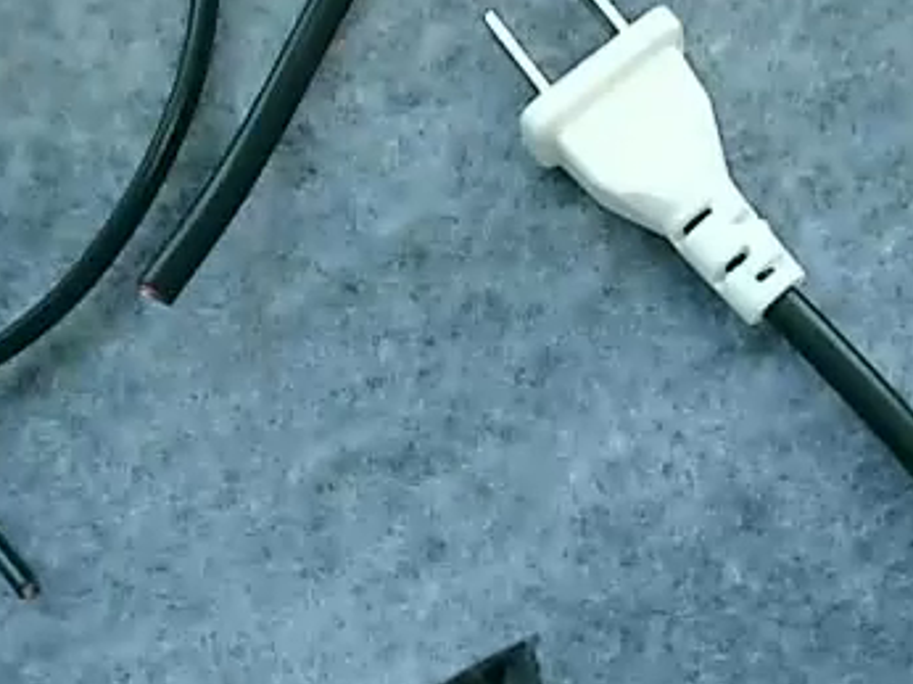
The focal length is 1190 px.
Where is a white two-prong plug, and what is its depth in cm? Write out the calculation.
Location: (626, 120)
Edges: (577, 179), (714, 111)
Apparent span = sqrt((714 - 577)^2 + (179 - 111)^2) = 153 px
True span: about 2.0 cm
Distance from the camera = focal length * true span / apparent span = 1190 * 2.0 / 153 = 15.6 cm
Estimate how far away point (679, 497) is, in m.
0.16
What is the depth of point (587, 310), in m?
0.16
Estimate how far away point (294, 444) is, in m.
0.17
